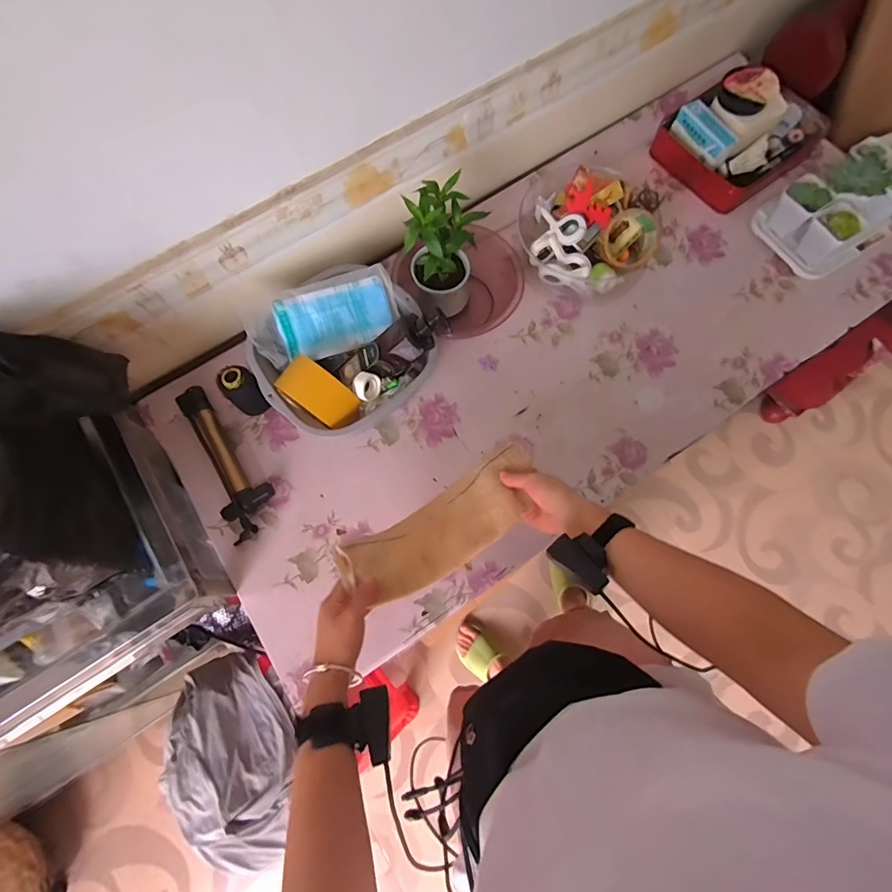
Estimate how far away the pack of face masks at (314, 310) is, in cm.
73.1
